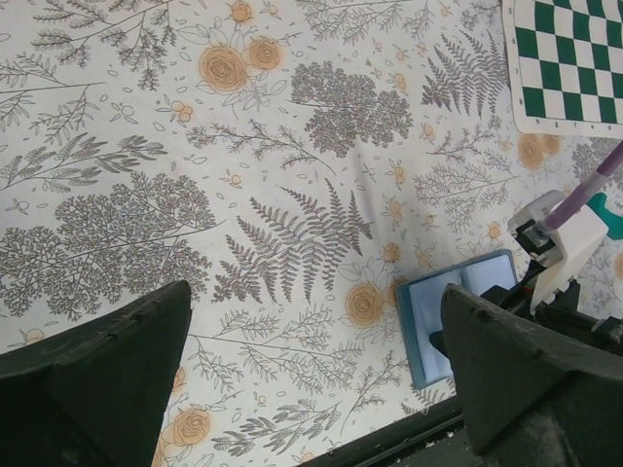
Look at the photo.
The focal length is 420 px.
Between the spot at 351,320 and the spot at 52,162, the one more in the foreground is the spot at 52,162.
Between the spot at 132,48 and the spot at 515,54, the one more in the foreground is the spot at 132,48.
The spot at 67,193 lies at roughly 29.3 cm from the camera.
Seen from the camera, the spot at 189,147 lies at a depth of 33.0 cm.
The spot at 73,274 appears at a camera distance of 29.0 cm.
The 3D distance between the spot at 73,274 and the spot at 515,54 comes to 51.7 cm.
